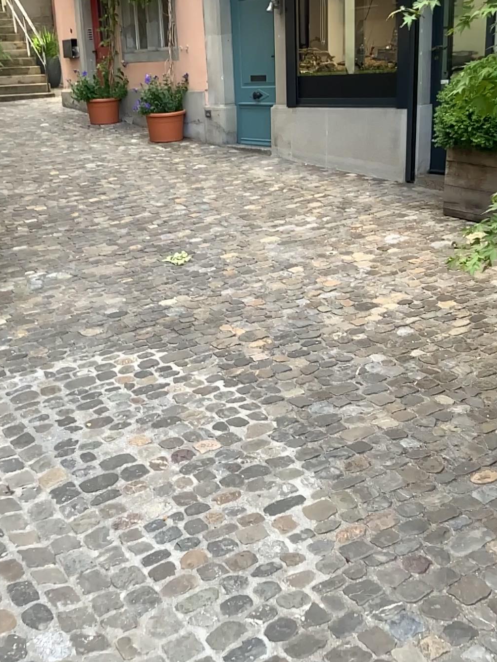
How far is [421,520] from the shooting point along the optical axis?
260 cm

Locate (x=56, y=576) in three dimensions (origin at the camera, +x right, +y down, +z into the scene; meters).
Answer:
(-0.57, 0.73, 2.35)

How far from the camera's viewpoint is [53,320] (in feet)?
14.3

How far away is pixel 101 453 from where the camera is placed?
303cm

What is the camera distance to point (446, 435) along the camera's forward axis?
3.10 m

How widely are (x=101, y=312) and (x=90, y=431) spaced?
1.38m

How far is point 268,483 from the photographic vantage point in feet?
9.27

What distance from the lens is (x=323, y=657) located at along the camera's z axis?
2.06m

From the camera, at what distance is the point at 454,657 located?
6.73 feet

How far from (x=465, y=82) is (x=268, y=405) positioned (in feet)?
5.68

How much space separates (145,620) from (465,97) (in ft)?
5.33

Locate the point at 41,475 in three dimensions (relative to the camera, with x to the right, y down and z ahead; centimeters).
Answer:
(-76, 53, 288)

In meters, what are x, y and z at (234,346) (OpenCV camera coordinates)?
(-0.07, 0.08, 3.96)

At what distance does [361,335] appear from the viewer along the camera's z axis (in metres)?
4.06

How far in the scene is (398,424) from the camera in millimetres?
3192

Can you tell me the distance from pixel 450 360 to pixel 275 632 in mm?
1921
